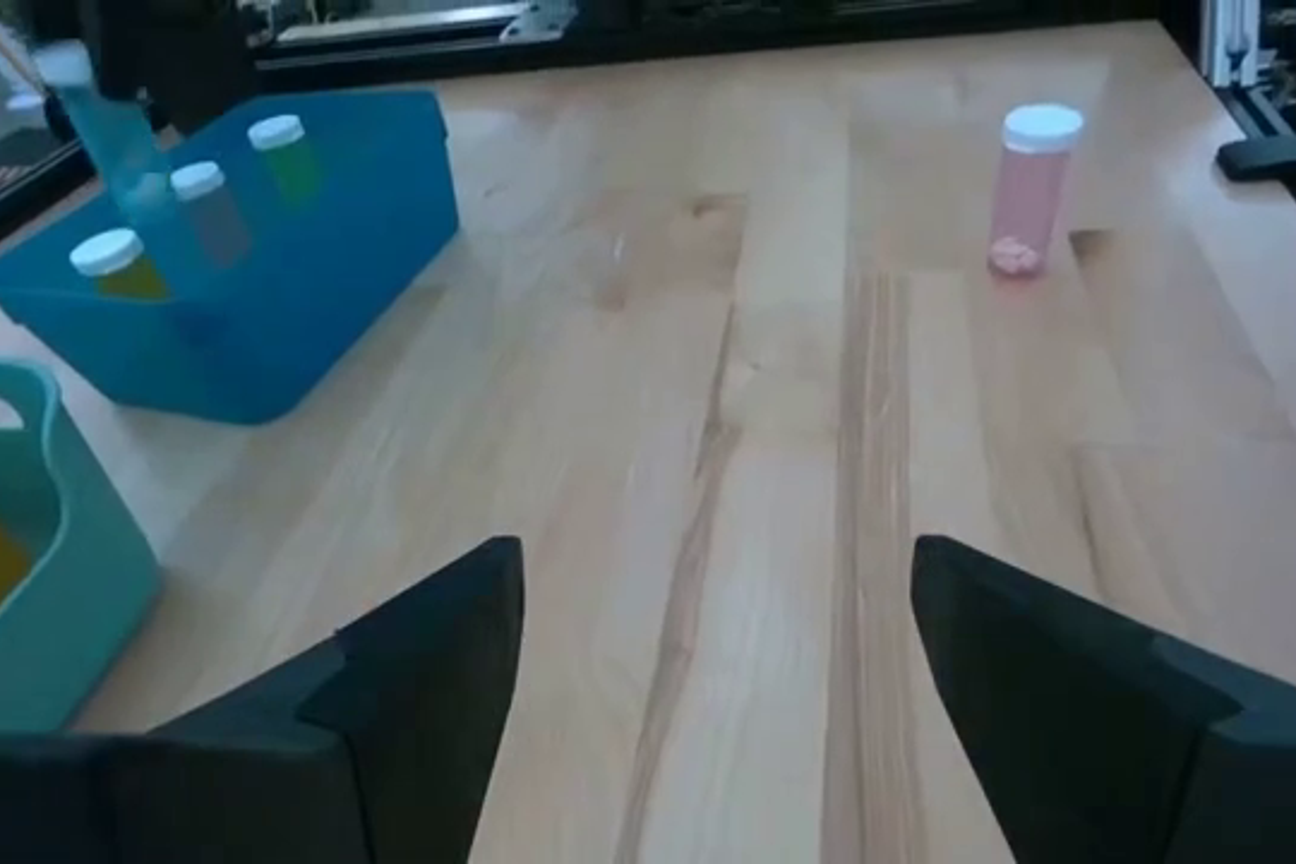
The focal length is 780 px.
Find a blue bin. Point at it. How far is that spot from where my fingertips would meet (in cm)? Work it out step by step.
Where the fingertips would meet: at (724, 575), depth: about 11.0 cm
Blue bin: at (217, 356), depth: about 29.1 cm
Ahead = object depth - fingertip depth = 29.1 - 11.0 = 18.1 cm
Right of the fingertips: about -17.4 cm
Down from the fingertips: about -5.0 cm
Total distance = sqrt(ahead^2 + right^2 + down^2) = sqrt(18.1^2 + (-17.4)^2 + (-5.0)^2) = 25.6 cm
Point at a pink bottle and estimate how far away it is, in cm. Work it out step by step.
Location: (1042, 128)
Edges: (1003, 272), (1048, 105)
Size in the image = sqrt((1048 - 1003)^2 + (272 - 105)^2) = 173 px
Actual size: about 6.4 cm
Depth = focal length * actual size / size in the image = 780 * 6.4 / 173 = 28.9 cm
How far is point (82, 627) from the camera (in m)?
0.22
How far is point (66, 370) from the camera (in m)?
0.37
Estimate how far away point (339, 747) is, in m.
0.06
